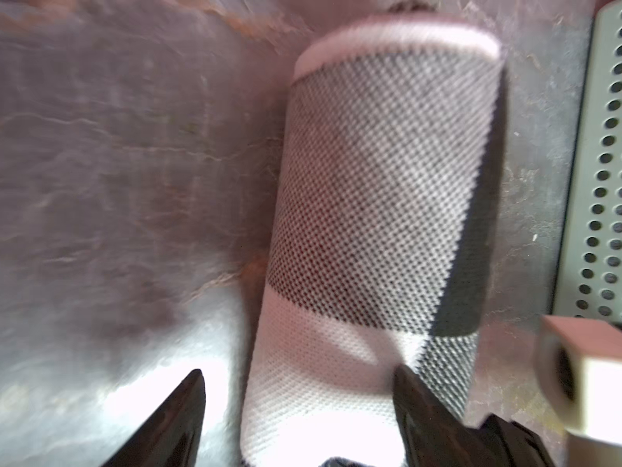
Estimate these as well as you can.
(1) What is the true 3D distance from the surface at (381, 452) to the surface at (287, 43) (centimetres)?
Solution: 16.7 cm
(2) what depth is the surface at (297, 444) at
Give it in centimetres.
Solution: 10.5 cm
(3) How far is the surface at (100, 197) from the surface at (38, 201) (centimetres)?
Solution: 1.7 cm
